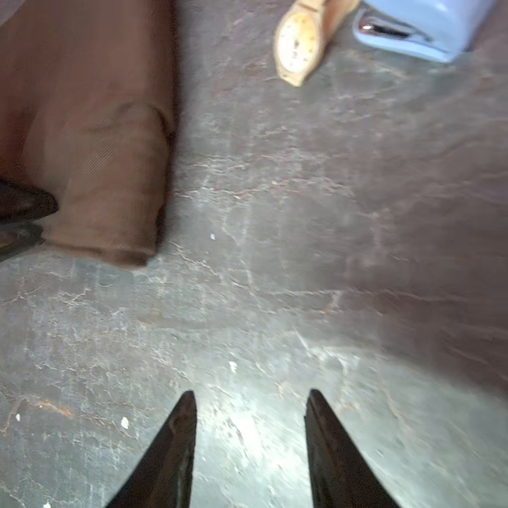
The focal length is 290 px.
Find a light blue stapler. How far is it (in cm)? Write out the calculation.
Location: (425, 28)
Edge pixels: (353, 31), (476, 31)
Size in pixels = 476 - 353 = 123 px
Actual size ≈ 6.0 cm
Depth = focal length × actual size / size in pixels = 290 × 6.0 / 123 = 14.1 cm
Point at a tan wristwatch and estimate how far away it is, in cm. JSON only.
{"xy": [309, 23], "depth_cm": 15.8}
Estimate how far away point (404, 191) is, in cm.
14.8
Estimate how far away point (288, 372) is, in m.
0.16
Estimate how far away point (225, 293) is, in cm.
18.8
